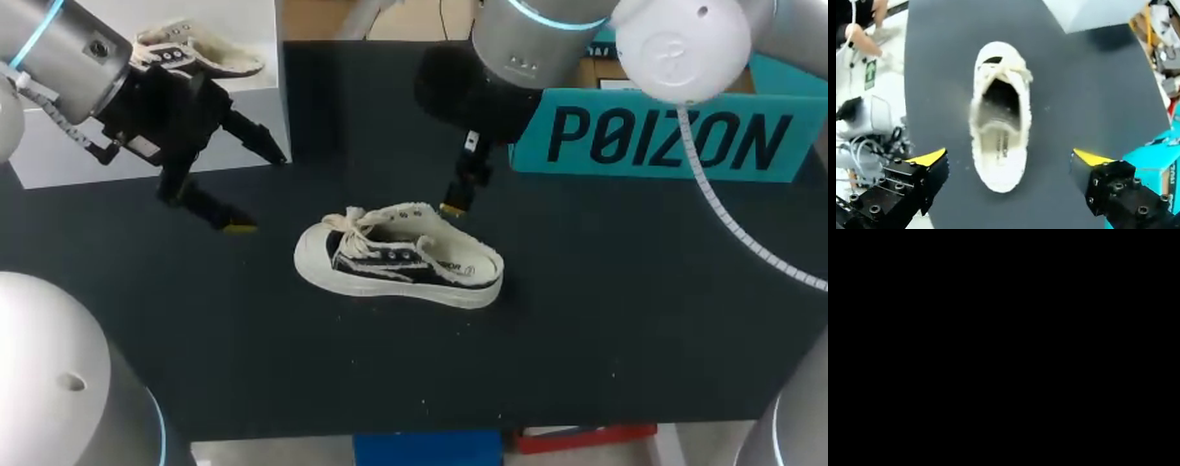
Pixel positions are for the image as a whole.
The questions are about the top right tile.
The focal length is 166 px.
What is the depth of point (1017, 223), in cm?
24.2
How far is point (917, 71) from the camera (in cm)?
32.0
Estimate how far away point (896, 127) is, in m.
0.859
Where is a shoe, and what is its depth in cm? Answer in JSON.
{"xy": [998, 113], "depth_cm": 23.3}
